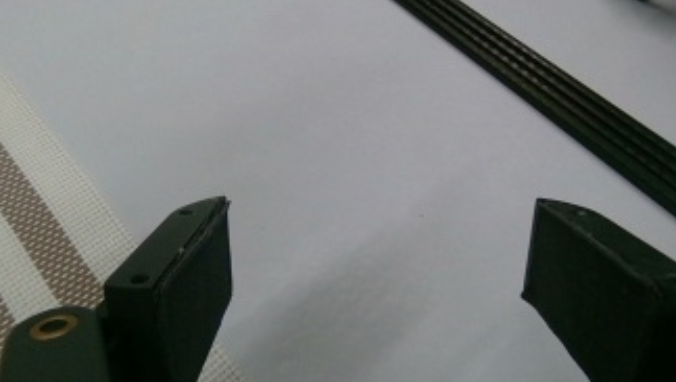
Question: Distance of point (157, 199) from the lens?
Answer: 14.6 cm

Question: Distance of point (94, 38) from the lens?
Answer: 17.9 cm

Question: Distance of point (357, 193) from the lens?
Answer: 15.1 cm

